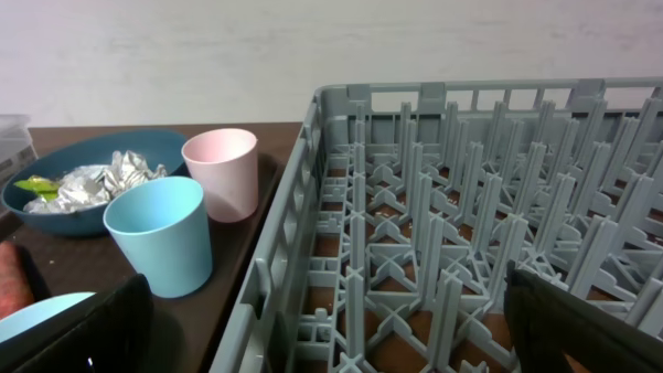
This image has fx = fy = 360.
To sit in the horizontal centre of the image, should the cup move right or left?
right

which way do i move the gripper sideways to get away from the brown tray at <71, 264>?
right

would the gripper's fingertips end up short of the brown tray at <71, 264> after going 0.3 m forward? (Y/N)
N

